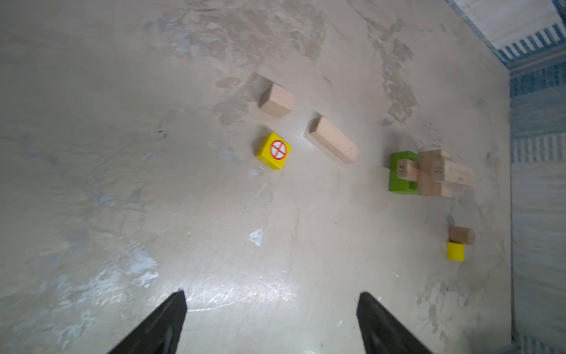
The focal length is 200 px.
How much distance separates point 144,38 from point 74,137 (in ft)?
0.344

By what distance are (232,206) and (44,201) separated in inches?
5.84

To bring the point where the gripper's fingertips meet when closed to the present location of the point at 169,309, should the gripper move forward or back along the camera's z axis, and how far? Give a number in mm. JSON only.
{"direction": "back", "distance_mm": 19}

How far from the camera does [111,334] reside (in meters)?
0.165

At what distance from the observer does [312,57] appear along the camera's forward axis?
276 mm

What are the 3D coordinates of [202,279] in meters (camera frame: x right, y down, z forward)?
(-0.069, 0.102, 0.198)

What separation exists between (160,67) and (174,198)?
12.0 centimetres

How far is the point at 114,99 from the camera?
17.7 centimetres

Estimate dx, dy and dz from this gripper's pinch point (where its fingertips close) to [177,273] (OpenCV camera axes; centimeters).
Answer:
(-8.9, 4.1, 9.5)

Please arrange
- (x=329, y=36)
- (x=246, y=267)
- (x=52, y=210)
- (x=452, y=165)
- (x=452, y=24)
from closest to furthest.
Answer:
1. (x=52, y=210)
2. (x=246, y=267)
3. (x=452, y=165)
4. (x=329, y=36)
5. (x=452, y=24)

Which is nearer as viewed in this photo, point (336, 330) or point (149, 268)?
point (149, 268)

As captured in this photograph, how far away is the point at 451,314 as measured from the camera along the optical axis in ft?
1.263

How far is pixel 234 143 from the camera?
22.1cm

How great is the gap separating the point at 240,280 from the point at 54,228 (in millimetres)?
163

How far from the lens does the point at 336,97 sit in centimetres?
29.1

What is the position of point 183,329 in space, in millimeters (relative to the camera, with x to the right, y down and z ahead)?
(-83, 141, 188)

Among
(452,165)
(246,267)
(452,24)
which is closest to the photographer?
(246,267)

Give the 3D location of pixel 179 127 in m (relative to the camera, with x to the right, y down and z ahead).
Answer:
(-0.092, -0.039, 0.198)

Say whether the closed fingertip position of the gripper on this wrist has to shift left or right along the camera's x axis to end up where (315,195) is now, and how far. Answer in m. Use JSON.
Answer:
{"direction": "right", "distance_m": 0.059}

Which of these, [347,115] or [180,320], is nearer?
[180,320]

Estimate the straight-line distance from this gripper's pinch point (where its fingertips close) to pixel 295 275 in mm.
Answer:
167

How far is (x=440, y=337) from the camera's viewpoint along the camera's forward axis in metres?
0.365

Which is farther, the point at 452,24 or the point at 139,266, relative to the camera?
the point at 452,24

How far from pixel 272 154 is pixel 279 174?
0.109 ft

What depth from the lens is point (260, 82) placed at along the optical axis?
23.9 centimetres

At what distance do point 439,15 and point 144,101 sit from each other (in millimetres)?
614

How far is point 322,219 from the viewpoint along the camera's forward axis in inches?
10.46
